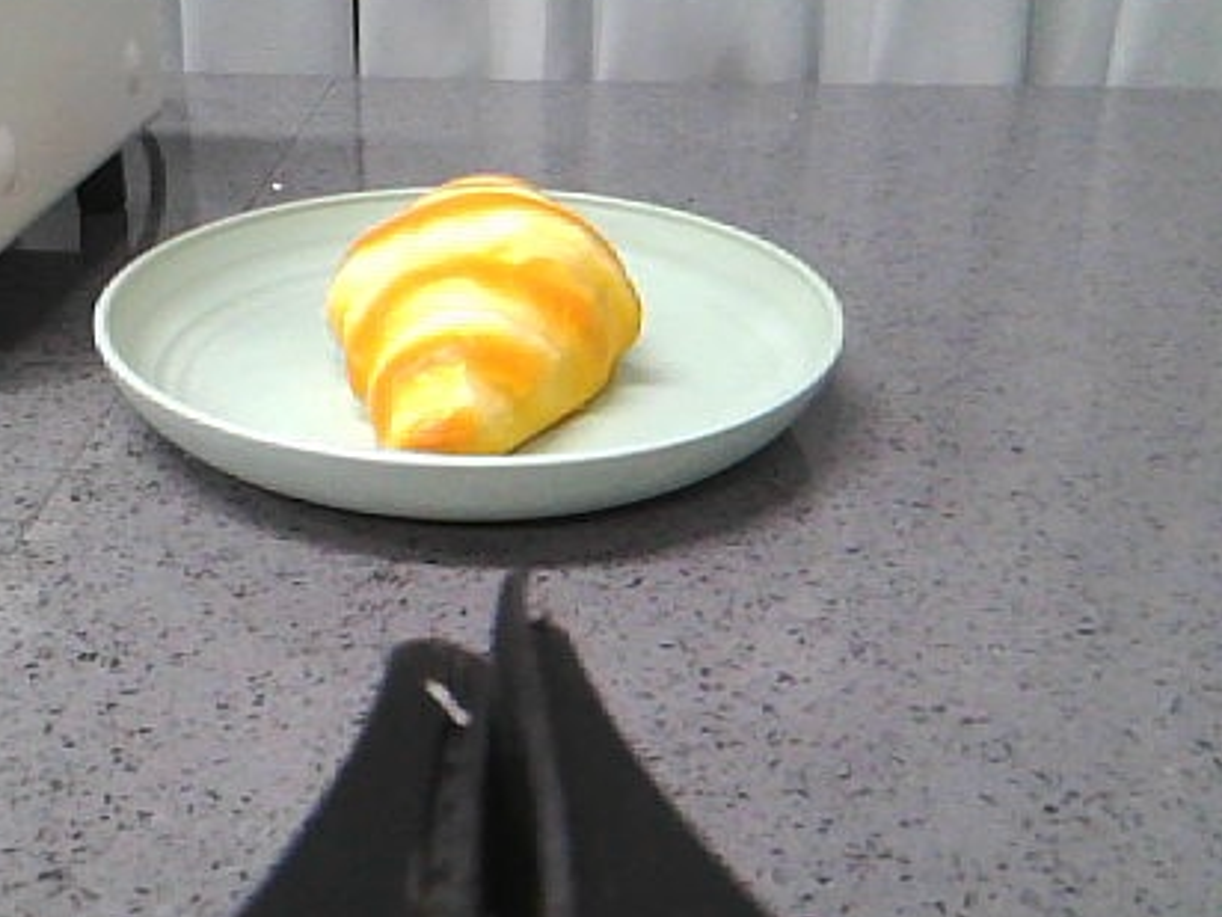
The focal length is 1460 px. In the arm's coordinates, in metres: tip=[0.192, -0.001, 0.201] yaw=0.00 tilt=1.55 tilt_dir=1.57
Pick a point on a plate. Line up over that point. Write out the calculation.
Plate: pixel (734, 369)
Spot straight below the gripper: below the picture
Gap right in the picture ≈ 0.068 m
Gap up in the picture ≈ 0.272 m
Picture right, in the arm's axes = (cos(yaw), sin(yaw)) = (cos(0.00), sin(0.00)) = (1.000, 0.000)
Picture up, in the arm's axes = (-sin(yaw), cos(yaw)) = (0.000, 1.000)
Move = gap right · picture right + gap up · picture up = 0.068 · (1.000, 0.000) + 0.272 · (0.000, 1.000) = (0.068, 0.272) m
Goal = tip + move = (0.192, -0.001) + (0.068, 0.272) = (0.260, 0.271) m
Distance to move = √(0.068² + 0.272²) = 0.280 m
Lined up before the move (within 0.02 m)? 0.280 ≥ 0.02, so no
